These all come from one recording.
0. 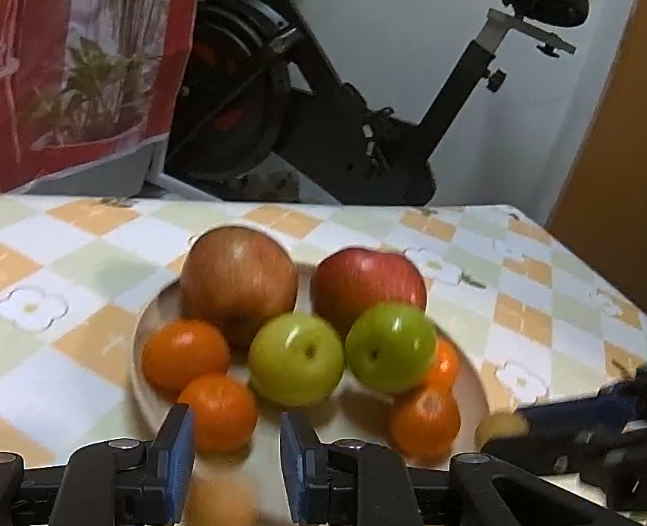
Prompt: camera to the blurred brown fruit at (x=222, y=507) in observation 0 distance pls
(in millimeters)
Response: ~220mm

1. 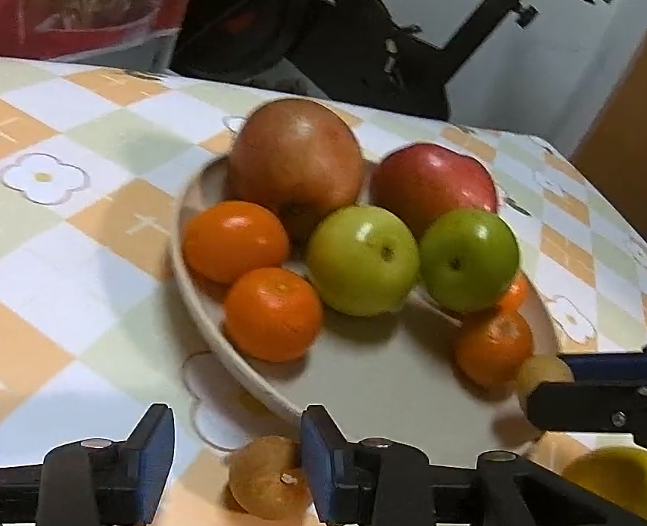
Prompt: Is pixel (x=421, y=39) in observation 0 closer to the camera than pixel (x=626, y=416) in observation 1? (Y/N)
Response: N

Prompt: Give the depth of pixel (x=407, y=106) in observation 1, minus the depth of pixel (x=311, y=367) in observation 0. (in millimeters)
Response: 966mm

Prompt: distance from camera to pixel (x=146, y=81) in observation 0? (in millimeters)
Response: ~1143mm

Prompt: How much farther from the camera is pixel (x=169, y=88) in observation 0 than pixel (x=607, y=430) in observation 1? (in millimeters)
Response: 1054mm

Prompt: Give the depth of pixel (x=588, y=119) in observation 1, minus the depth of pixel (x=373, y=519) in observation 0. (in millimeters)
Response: 1249mm

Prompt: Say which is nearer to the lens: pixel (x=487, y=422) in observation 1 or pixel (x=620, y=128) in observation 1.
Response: pixel (x=487, y=422) in observation 1

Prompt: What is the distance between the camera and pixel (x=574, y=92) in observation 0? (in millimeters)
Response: ~1315mm

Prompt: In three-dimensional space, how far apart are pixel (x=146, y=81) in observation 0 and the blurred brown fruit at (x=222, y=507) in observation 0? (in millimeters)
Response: ~1102mm

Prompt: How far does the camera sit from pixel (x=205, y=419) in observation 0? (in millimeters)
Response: ~235mm

